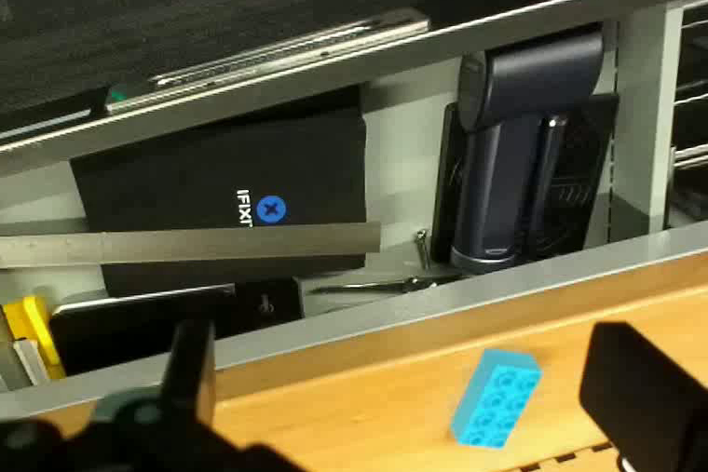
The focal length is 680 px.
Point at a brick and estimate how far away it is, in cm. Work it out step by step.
Location: (495, 400)
Edge pixels: (472, 446), (518, 353)
Span in pixels = sqrt((518 - 472)**2 + (446 - 353)**2) = 104 px
Real span ~ 7.3 cm
Distance = focal length * real span / span in pixels = 680 * 7.3 / 104 = 47.7 cm
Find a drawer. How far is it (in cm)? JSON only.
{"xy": [34, 158], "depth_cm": 44.9}
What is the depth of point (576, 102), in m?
0.478
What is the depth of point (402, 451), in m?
0.496
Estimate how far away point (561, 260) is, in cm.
50.4
